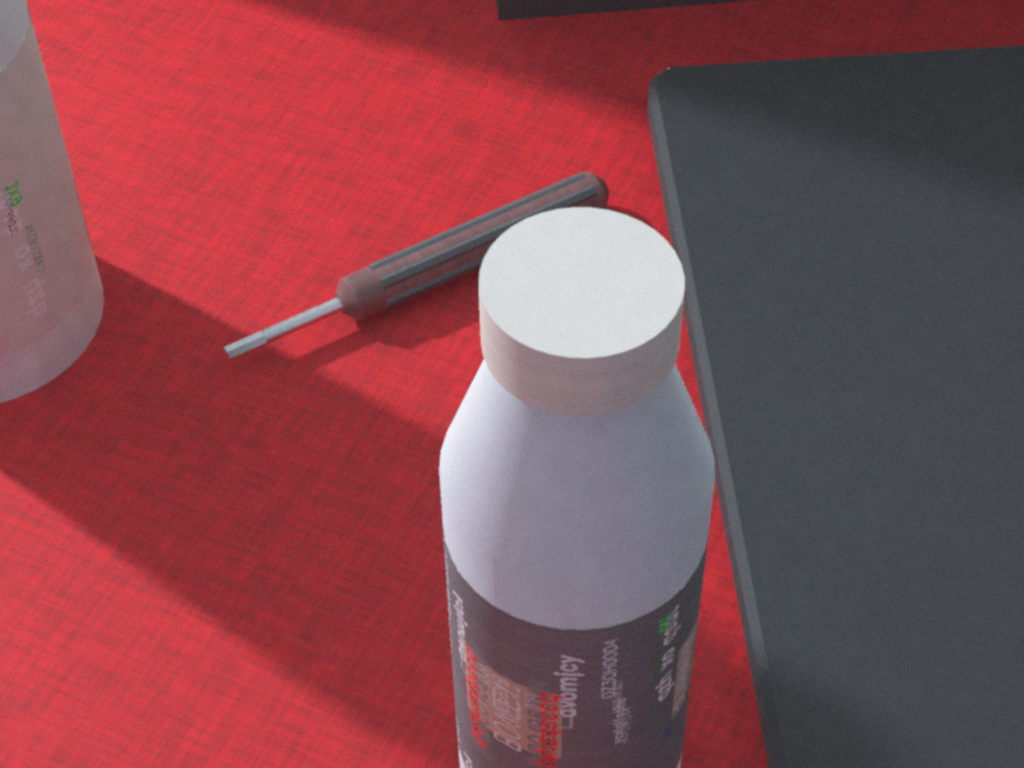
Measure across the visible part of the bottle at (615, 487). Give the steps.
Physical size ≈ 4.4 cm
Endpoints: (441, 487), (713, 487)
Size in pixels = 713 − 441 = 272 px
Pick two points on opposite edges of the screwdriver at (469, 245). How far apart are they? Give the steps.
Physical size ≈ 10.7 cm
Endpoints: (225, 354), (606, 185)
Size in pixels = √((606 − 225)² + (354 − 185)²) = 417 px
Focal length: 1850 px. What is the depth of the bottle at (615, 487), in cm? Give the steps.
Depth = focal length × physical size ÷ size in pixels = 1850 × 4.4 ÷ 272 = 29.9 cm
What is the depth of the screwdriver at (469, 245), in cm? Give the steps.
Depth = focal length × physical size ÷ size in pixels = 1850 × 10.7 ÷ 417 = 47.5 cm
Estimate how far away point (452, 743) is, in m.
0.39
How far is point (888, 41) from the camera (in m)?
0.53
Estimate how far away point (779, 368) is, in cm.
43.3
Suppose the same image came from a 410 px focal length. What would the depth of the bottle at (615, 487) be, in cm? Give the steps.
Depth = focal length × physical size ÷ size in pixels = 410 × 4.4 ÷ 272 = 6.6 cm
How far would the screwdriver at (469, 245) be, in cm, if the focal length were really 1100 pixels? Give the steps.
Depth = focal length × physical size ÷ size in pixels = 1100 × 10.7 ÷ 417 = 28.2 cm
